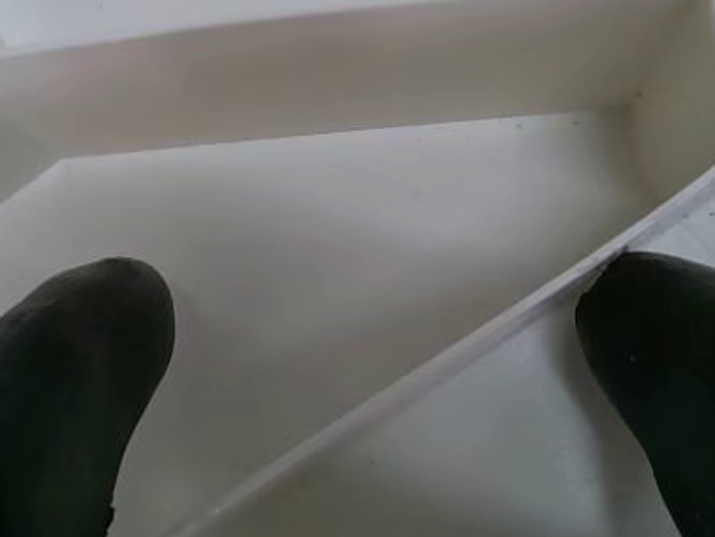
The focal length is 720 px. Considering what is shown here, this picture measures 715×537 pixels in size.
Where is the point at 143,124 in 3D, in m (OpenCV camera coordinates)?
(-0.035, -0.024, 0.116)

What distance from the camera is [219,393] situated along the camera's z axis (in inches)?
4.23

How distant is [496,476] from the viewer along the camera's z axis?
0.327ft

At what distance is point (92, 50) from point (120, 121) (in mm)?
17

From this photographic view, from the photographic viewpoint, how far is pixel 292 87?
0.11 metres

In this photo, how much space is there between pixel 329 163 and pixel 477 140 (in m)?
0.02

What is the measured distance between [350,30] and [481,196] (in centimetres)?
3.4

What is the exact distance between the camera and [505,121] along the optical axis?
0.12 meters

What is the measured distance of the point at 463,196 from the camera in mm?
113

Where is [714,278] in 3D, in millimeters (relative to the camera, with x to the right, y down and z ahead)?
(39, 1, 82)

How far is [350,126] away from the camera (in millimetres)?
117

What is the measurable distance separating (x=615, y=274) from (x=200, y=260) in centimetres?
6.3

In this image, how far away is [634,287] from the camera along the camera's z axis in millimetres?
89

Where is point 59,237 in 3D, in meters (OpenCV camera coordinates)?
(-0.052, -0.005, 0.121)

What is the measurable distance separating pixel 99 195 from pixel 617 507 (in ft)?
0.31

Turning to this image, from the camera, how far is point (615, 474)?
3.89 inches

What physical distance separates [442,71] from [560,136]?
0.02m

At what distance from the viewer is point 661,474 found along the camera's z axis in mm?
84
